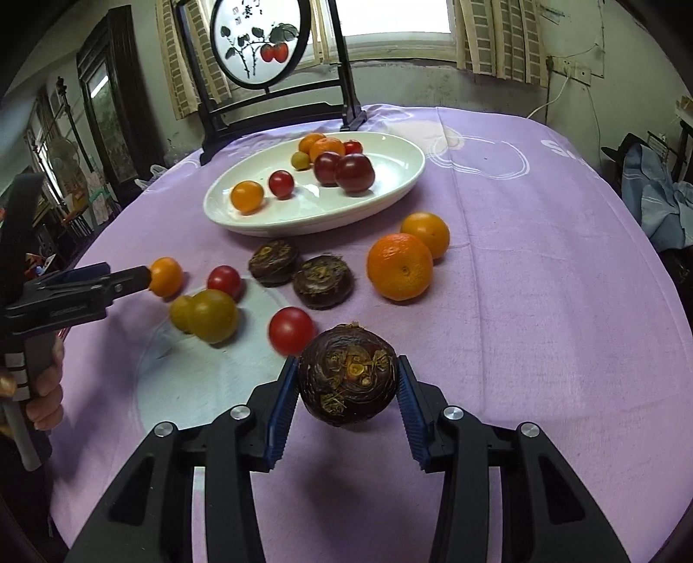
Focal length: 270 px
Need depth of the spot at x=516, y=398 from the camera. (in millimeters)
It's about 119 millimeters away.

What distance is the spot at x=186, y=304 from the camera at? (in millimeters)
That's 181 millimeters.

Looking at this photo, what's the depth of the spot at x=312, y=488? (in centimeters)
Somewhere near 10.9 centimeters.

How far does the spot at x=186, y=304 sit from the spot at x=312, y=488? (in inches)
My estimate is 6.3 inches.

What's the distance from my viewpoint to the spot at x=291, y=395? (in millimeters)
Depth: 99 millimeters.

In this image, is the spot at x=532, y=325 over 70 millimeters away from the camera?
Yes.

